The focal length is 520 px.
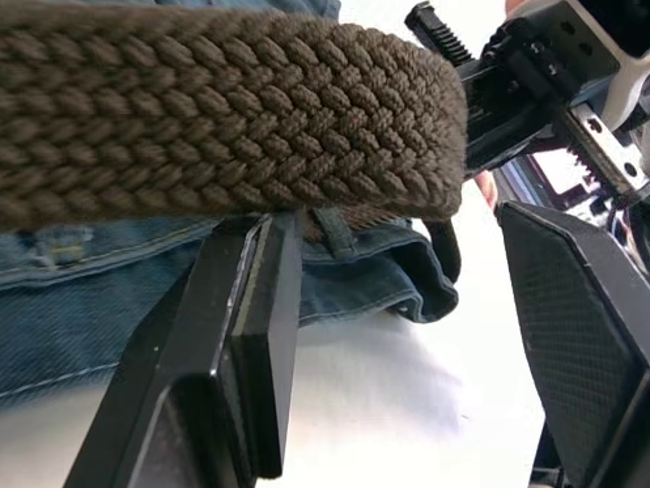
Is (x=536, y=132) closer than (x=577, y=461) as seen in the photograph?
No

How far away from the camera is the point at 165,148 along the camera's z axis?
77 millimetres

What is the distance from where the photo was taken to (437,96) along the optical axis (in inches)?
3.29

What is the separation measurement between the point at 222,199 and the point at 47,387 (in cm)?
7.4

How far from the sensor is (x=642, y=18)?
0.471ft

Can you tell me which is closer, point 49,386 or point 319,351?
point 49,386

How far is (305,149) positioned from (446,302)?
21.8 cm

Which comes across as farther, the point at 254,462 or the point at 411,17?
the point at 411,17

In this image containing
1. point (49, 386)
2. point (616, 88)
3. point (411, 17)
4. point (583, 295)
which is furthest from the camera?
point (411, 17)

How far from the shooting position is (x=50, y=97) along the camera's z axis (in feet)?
0.237

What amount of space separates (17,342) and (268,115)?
8.1 centimetres

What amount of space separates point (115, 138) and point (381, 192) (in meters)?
0.042

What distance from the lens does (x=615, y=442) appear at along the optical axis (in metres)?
0.060

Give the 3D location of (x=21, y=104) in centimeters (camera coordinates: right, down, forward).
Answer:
(-4.2, -1.9, 7.2)

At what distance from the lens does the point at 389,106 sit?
83mm

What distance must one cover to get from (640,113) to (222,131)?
0.179 metres

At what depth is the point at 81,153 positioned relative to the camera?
74mm

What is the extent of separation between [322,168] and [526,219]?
3.4 centimetres

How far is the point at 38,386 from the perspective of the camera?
119mm

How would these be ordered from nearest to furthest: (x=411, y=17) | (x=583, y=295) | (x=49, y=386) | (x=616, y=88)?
(x=583, y=295)
(x=49, y=386)
(x=616, y=88)
(x=411, y=17)

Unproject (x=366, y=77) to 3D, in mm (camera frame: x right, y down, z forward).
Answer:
(7, -26, 79)

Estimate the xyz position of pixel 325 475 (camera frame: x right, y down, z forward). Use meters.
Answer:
(0.000, 0.077, 0.175)

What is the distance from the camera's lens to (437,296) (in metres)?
0.280
